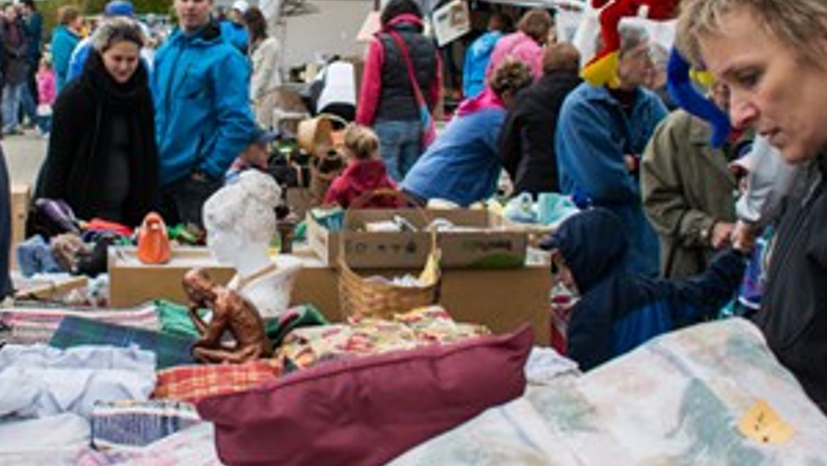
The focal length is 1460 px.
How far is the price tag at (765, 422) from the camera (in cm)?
177.9
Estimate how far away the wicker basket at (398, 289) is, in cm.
425.8
